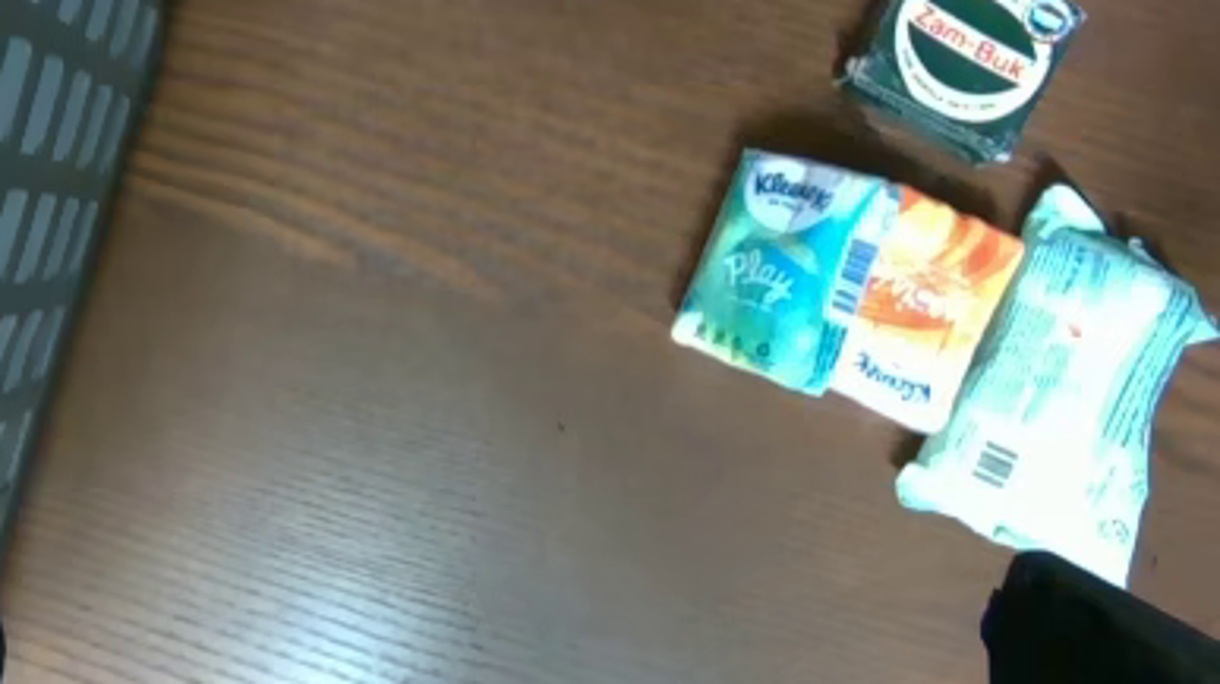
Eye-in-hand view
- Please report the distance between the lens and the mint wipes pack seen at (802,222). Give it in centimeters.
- Looks like 34.2 centimeters.
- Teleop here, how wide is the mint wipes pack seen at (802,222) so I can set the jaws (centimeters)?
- About 5.2 centimeters across.
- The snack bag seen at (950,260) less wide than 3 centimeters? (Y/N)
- N
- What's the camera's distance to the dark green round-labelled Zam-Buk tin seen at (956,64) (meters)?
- Approximately 0.359 meters.
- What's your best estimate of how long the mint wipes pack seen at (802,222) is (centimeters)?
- I make the mint wipes pack seen at (802,222) about 7.3 centimeters.
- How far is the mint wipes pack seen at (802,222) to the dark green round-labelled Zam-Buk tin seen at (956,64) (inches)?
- Somewhere around 3.3 inches.
